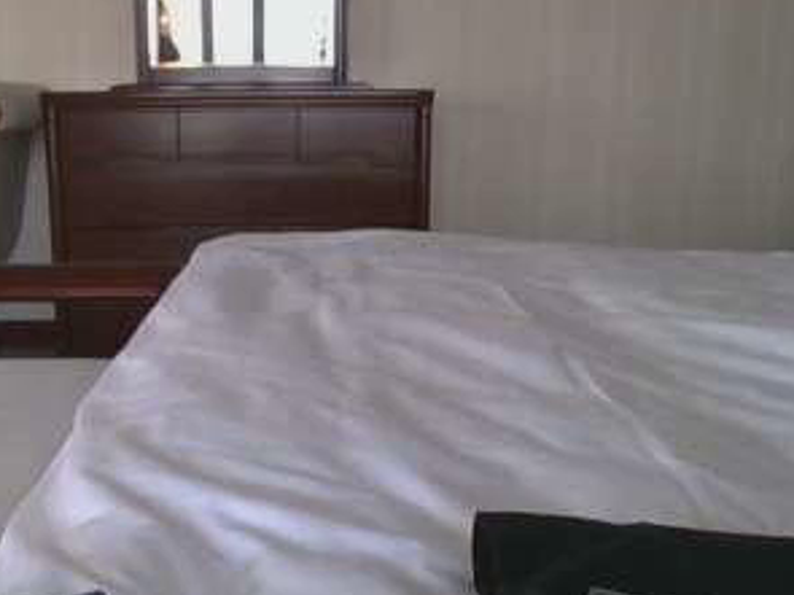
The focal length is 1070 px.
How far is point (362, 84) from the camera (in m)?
3.408
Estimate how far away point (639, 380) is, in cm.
88.5
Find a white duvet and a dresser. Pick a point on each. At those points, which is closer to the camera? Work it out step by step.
White duvet: pixel (273, 477), depth ≈ 66.3 cm
Dresser: pixel (160, 168), depth ≈ 319.7 cm
Depths: 66.3 < 319.7
Closer to the camera: white duvet
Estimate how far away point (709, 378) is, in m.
0.906
